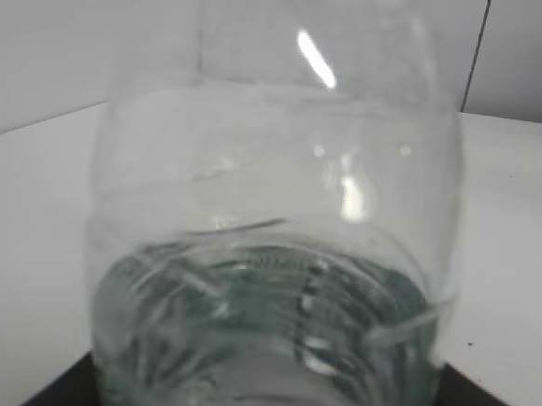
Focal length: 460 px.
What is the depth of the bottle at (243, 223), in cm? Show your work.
Actual span ≈ 25.6 cm
Endpoints: (89, 223), (456, 223)
Apparent span = 456 − 89 = 367 px
Distance = focal length × actual span ÷ apparent span = 460 × 25.6 ÷ 367 = 32.1 cm
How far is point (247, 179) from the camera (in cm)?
37.7
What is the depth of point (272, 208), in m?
0.338
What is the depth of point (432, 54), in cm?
64.0
